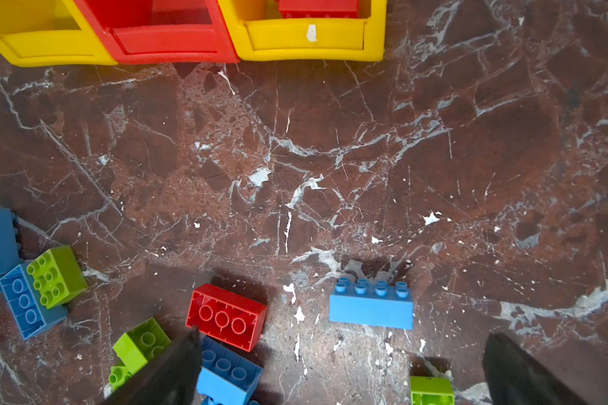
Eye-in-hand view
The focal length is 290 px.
[request] If you tore the picture into two strips with a vertical tear separating the studded blue brick at (381,306) from the red lego at (227,315), which strip would the red lego at (227,315) be on, the right or left strip?
[reply] left
[request] Reading the camera's view from left to right, is the gripper reached after the red lego at (227,315)?
[reply] yes
[request] Suppose the picture is rotated 360 degrees. Which side of the gripper would the green brick at (54,269) then be on, right or left?
[reply] left
